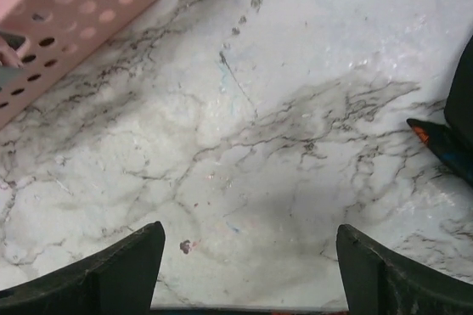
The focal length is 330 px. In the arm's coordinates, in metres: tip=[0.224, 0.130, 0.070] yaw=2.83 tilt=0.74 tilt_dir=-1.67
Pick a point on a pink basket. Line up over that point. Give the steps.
Pink basket: at (64, 20)
Going straight down, the gripper lands at: (271, 206)
Gap right in the image: about -0.091 m
Gap up in the image: about 0.100 m
Image right, in the arm's axes = (cos(yaw), sin(yaw)) = (cos(2.83), sin(2.83)) = (-0.952, 0.307)
Image up, in the arm's axes = (-sin(yaw), cos(yaw)) = (-0.307, -0.952)
Move = gap right * image right + gap up * image up = -0.091 * (-0.952, 0.307) + 0.100 * (-0.307, -0.952) = (0.056, -0.123) m
Target = tip + move = (0.224, 0.130) + (0.056, -0.123) = (0.280, 0.007) m
Distance to move = sqrt(0.056^2 + (-0.123)^2) = 0.135 m
Lined up before the move (within 0.02 m)? 0.135 >= 0.02, so no
